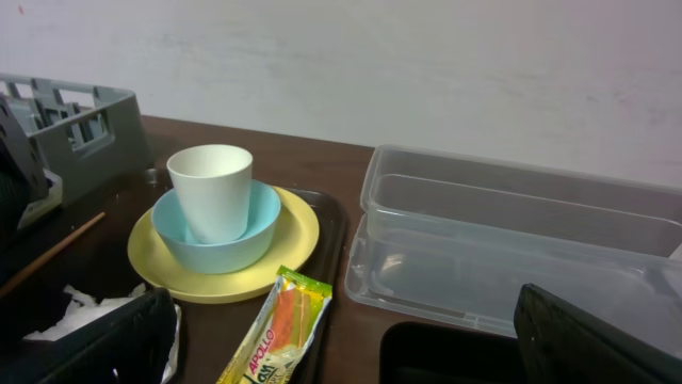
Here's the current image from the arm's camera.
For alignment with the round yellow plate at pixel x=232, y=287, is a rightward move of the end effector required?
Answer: no
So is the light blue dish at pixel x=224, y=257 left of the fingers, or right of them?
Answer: left
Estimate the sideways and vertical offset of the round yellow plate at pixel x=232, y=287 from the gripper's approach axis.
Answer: 0.094 metres left, 0.134 metres down
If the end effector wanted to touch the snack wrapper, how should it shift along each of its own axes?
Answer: 0.044 metres left, 0.133 metres down, 0.111 metres forward
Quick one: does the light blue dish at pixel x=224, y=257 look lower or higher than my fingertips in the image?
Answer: higher
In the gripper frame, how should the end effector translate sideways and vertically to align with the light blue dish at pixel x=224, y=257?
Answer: 0.099 metres left, 0.104 metres down
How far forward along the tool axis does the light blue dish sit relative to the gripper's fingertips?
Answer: roughly 0.174 metres
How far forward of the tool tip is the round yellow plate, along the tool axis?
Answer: roughly 0.170 metres
